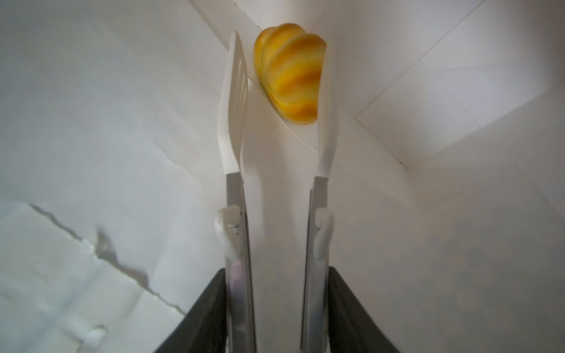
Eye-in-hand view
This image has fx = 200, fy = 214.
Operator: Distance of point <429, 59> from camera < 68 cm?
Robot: yes
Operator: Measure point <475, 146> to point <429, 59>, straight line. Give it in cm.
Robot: roughly 15.3 cm
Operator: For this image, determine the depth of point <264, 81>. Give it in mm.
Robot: roughly 210 mm
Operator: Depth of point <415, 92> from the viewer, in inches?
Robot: roughly 11.2 in
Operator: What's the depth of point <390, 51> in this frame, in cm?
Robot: roughly 26.8 cm
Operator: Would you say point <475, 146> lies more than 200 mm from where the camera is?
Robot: yes
